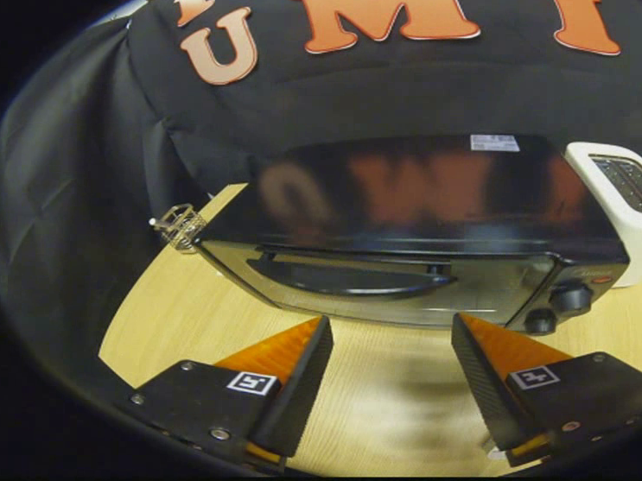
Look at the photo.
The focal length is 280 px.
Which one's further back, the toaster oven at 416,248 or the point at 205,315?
The point at 205,315
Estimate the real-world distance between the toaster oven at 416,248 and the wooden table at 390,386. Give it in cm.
Approximately 21.0 centimeters
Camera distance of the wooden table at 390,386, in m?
Approximately 0.270 meters
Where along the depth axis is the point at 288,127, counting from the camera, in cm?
Approximately 64.1 centimeters
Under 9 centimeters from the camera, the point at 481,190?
No
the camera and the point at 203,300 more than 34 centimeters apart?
Yes
